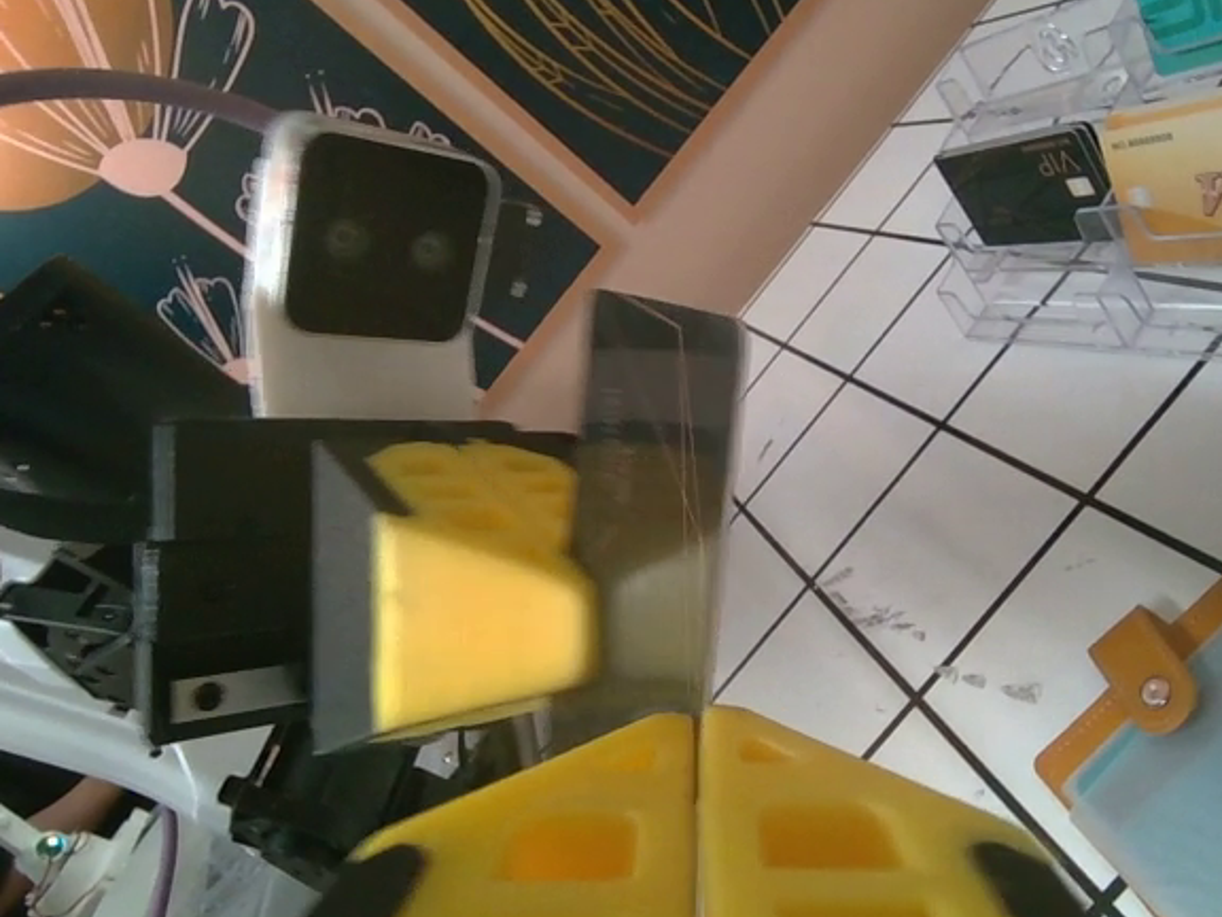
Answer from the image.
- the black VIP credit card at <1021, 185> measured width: 4.9 cm
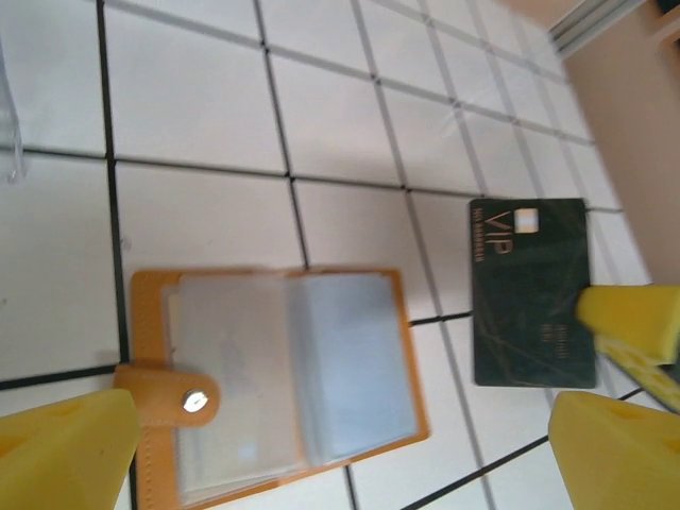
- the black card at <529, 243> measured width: 4.6 cm
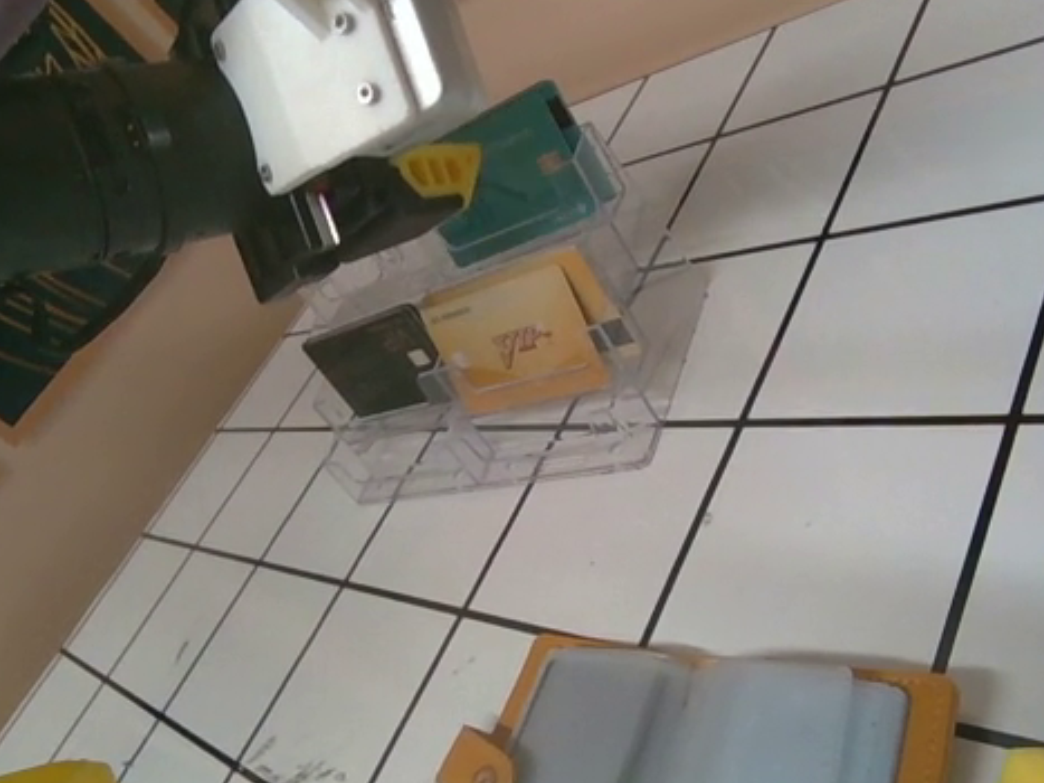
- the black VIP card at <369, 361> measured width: 5.0 cm
